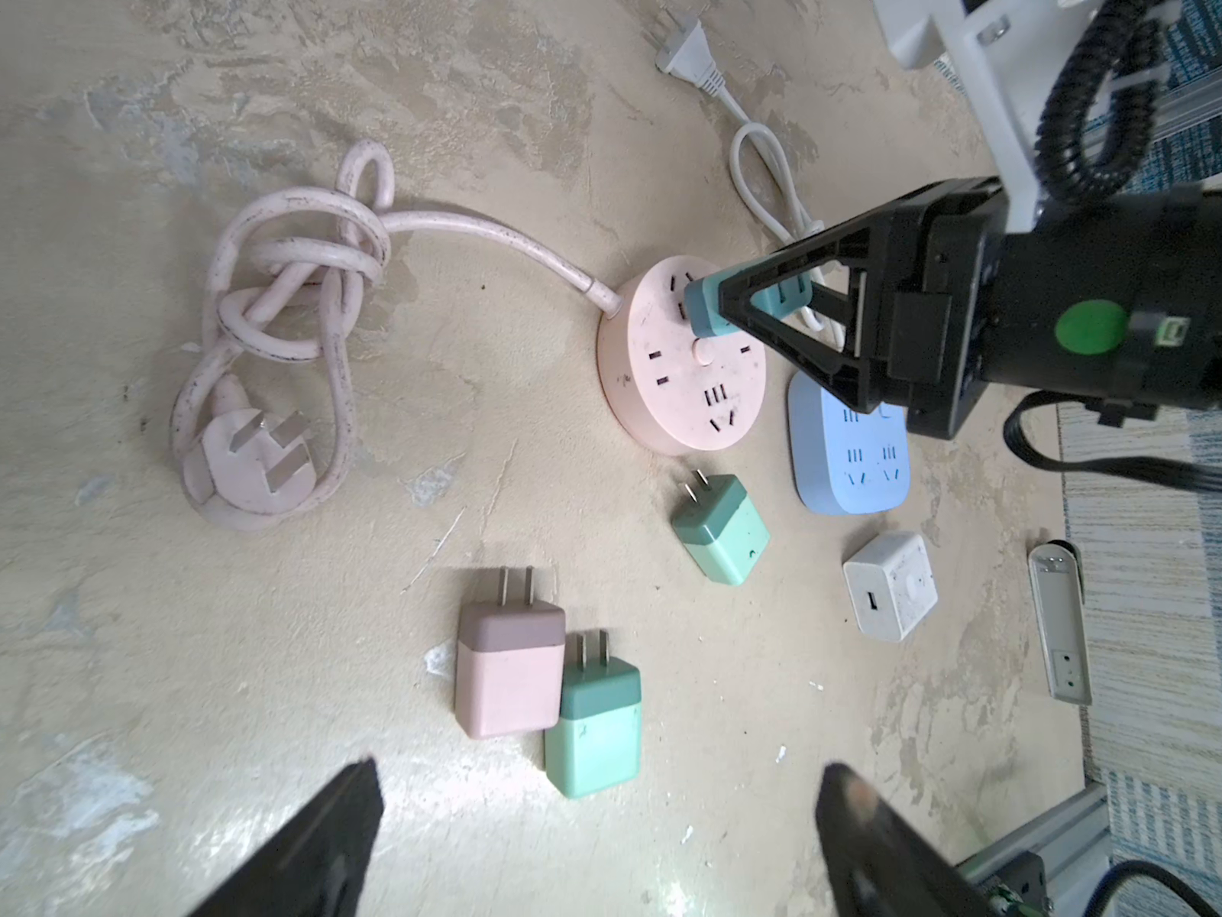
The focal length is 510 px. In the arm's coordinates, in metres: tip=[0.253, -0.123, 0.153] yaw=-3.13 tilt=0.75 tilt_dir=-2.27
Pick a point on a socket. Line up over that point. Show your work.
Socket: at (677, 373)
Spot straight below the gripper: (414, 598)
Offset right in the picture ~ 0.122 m
Offset up in the picture ~ 0.099 m
Picture right, in the arm's axes = (cos(yaw), sin(yaw)) = (cos(-3.13), sin(-3.13)) = (-1.000, -0.012)
Picture up, in the arm's axes = (-sin(yaw), cos(yaw)) = (0.012, -1.000)
Move = offset right * picture right + offset up * picture up = 0.122 * (-1.000, -0.012) + 0.099 * (0.012, -1.000) = (-0.121, -0.100) m
Target = tip + move = (0.253, -0.123) + (-0.121, -0.100) = (0.132, -0.223) m
Distance to move = sqrt((-0.121)**2 + (-0.100)**2) = 0.157 m
Already lined up (within 0.02 m)? 0.157 >= 0.02, so no
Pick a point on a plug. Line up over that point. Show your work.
Plug: at (703, 308)
Spot straight below the gripper: (414, 598)
Offset right in the picture ~ 0.121 m
Offset up in the picture ~ 0.124 m
Picture right, in the arm's axes = (cos(yaw), sin(yaw)) = (cos(-3.13), sin(-3.13)) = (-1.000, -0.012)
Picture up, in the arm's axes = (-sin(yaw), cos(yaw)) = (0.012, -1.000)
Move = offset right * picture right + offset up * picture up = 0.121 * (-1.000, -0.012) + 0.124 * (0.012, -1.000) = (-0.120, -0.125) m
Target = tip + move = (0.253, -0.123) + (-0.120, -0.125) = (0.133, -0.248) m
Distance to move = sqrt((-0.120)**2 + (-0.125)**2) = 0.173 m
Already lined up (within 0.02 m)? 0.173 >= 0.02, so no
